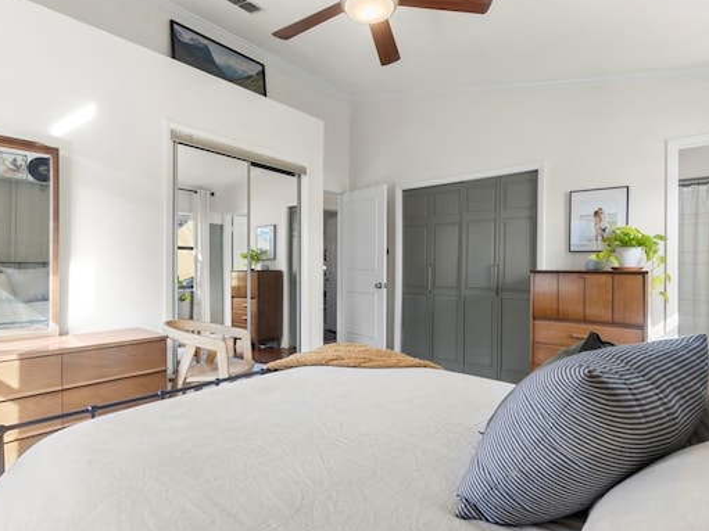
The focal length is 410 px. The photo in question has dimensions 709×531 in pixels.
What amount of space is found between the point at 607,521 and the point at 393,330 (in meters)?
4.39

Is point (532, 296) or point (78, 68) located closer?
point (78, 68)

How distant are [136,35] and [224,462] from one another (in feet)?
11.7

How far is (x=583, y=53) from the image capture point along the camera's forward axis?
3331mm

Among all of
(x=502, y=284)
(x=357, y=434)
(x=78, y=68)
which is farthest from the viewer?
(x=502, y=284)

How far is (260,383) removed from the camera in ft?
4.62

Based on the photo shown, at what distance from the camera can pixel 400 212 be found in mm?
4843

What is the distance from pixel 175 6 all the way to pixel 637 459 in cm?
415

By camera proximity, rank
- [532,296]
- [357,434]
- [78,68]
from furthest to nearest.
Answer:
[532,296] > [78,68] > [357,434]

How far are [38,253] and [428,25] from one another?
312cm

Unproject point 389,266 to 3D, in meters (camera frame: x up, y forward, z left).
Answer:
(-0.02, 4.94, -0.42)

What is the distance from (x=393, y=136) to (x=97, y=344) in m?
3.82

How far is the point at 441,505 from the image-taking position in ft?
2.36

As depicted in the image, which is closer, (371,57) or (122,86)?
(122,86)

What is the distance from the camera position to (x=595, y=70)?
354 cm

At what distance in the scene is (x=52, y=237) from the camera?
7.95ft

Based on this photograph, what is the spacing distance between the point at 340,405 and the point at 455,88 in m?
4.07

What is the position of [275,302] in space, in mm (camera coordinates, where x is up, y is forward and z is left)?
(-363, 3947, 757)

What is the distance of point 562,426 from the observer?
0.62 meters

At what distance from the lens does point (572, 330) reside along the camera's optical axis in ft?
10.5

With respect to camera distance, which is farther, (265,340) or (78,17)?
(265,340)

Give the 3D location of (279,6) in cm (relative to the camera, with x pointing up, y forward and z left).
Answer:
(202, 327, 58)

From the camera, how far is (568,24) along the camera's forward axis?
9.82ft
